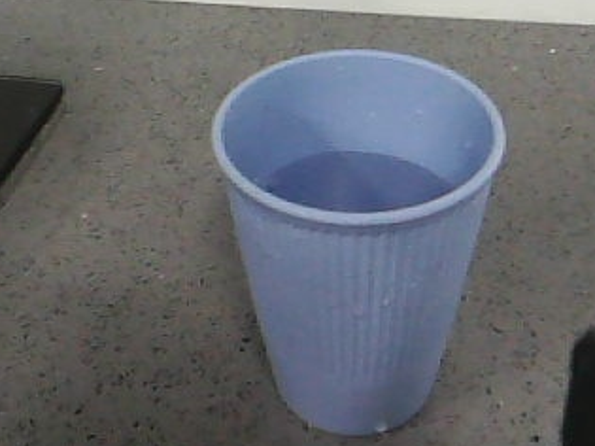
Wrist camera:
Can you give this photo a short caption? A light blue ribbed cup stands on a grey speckled surface.
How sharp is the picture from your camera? Slightly soft and grainy.
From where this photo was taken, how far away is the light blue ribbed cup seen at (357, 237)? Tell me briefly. 23.6 centimeters.
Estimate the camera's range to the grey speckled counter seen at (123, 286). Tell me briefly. Maybe 37.1 centimeters.
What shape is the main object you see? It has a round, open rim and sides that taper towards a narrower base.
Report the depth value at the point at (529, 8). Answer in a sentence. It's about 50.7 centimeters away.
